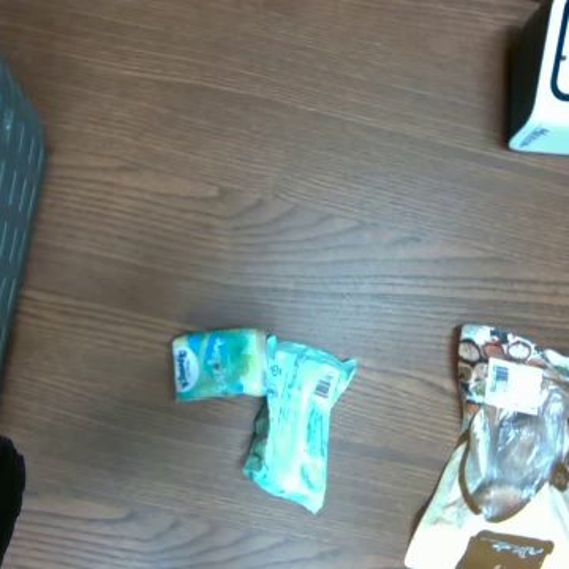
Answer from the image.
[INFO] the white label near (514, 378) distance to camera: 45.1 centimeters
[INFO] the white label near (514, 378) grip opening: 5.0 centimeters
